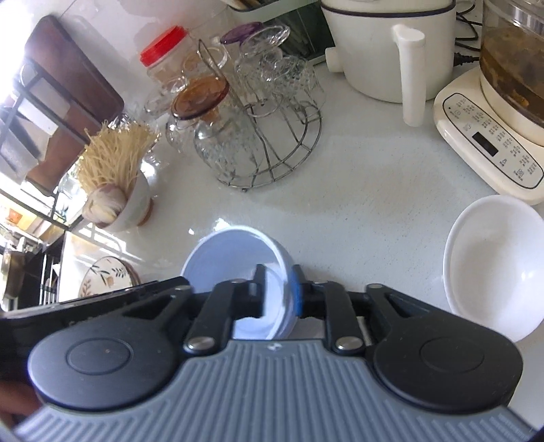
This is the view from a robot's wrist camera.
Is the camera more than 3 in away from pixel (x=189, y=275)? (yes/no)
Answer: yes
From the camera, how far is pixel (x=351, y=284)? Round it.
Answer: approximately 8 in
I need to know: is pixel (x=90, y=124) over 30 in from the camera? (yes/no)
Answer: no
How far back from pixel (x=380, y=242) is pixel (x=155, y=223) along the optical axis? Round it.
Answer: approximately 5 in
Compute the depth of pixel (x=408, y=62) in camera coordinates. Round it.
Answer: approximately 7 in
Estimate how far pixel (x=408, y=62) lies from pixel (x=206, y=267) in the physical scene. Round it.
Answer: approximately 10 in
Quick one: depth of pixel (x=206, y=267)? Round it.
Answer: approximately 8 in
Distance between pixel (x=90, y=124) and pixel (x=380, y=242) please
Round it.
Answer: approximately 20 in
